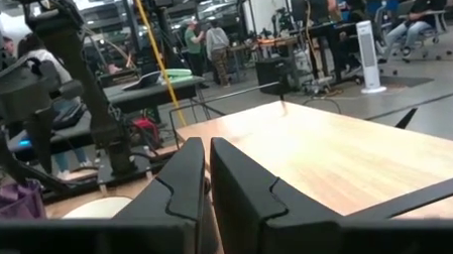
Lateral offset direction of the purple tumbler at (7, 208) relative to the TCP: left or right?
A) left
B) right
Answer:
A)
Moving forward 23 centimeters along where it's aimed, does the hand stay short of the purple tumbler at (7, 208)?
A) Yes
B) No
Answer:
B)
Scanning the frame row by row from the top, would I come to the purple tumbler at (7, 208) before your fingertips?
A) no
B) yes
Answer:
A)
